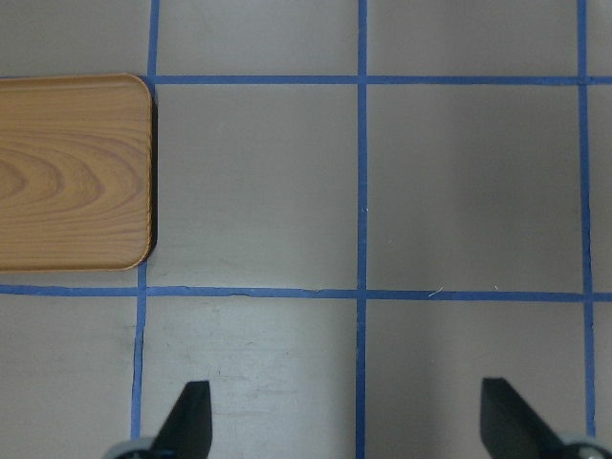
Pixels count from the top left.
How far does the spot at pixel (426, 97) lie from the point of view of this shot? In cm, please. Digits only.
49.7

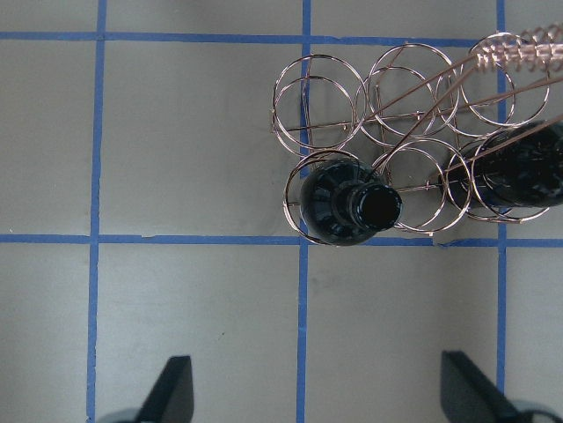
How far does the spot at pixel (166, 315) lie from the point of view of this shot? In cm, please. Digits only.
47.5

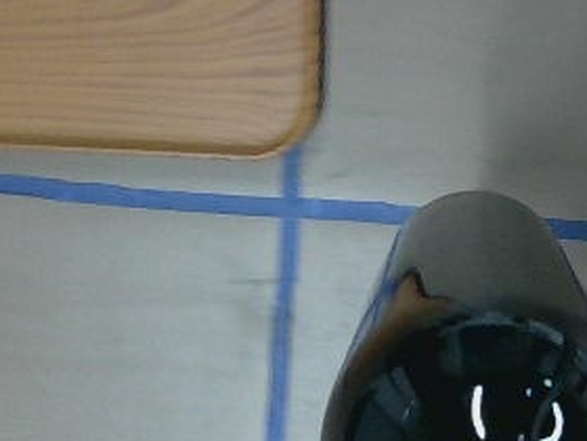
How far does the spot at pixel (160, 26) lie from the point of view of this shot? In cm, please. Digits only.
50.1

